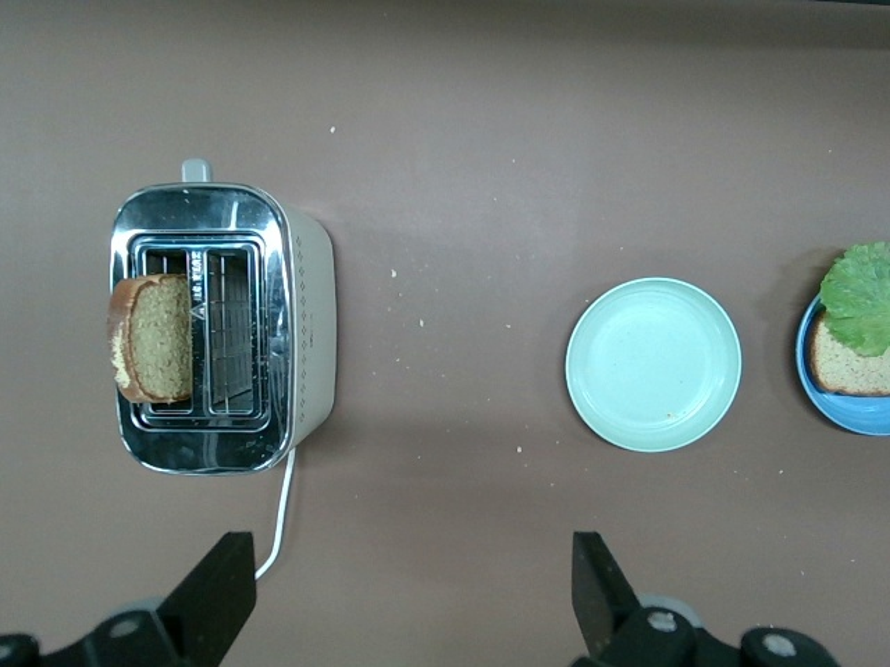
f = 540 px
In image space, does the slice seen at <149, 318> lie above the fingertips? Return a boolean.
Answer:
True.
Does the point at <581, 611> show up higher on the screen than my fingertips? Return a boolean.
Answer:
False.
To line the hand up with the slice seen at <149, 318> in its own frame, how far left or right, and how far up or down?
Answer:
To line the gripper up with the slice seen at <149, 318> in its own frame, it should move 22.8 centimetres left and 5.5 centimetres up.
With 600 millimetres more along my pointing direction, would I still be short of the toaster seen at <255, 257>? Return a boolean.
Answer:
false
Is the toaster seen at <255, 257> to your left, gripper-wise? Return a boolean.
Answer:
true
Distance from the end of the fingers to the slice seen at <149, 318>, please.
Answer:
Something like 35.5 centimetres.
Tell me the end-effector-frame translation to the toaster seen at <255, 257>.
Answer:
Move the gripper 15.0 centimetres left, 10.5 centimetres up and 28.9 centimetres forward.
